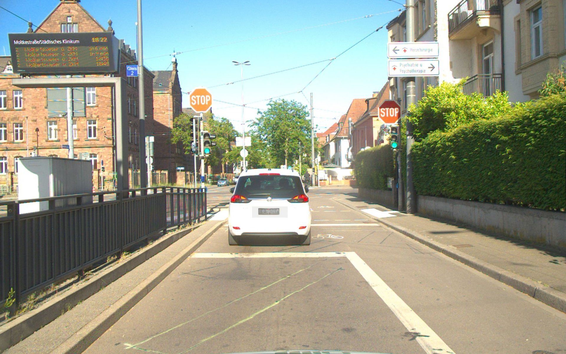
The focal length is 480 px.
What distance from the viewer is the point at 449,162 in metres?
13.3

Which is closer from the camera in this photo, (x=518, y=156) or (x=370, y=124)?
(x=518, y=156)

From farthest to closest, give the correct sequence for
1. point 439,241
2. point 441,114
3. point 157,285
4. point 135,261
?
point 441,114
point 439,241
point 135,261
point 157,285

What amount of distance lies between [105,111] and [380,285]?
55983 mm

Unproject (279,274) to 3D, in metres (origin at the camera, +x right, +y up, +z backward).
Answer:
(-0.13, -1.50, -7.45)

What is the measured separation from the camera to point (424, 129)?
53.5 ft

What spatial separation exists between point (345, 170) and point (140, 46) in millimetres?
56945

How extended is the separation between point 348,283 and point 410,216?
9415mm

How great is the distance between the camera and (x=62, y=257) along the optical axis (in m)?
5.14

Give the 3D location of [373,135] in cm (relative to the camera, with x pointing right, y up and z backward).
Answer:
(951, 406, -5251)

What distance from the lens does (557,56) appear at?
16.6 meters

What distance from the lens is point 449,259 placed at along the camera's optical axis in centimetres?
880

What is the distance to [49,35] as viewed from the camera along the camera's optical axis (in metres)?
7.38

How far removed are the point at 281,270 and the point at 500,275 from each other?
3.38 m

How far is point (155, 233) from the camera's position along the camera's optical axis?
8995 mm

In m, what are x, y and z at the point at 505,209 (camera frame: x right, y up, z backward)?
(4.75, -0.74, -10.38)

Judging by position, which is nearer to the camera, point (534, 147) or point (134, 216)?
point (134, 216)

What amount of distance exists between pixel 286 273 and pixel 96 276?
283 centimetres

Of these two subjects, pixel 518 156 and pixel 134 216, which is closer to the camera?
pixel 134 216

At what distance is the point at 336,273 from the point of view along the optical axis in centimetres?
758

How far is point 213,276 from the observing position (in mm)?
7293

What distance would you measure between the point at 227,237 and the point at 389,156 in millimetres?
10806

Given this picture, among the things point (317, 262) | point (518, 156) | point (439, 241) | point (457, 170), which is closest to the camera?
point (317, 262)
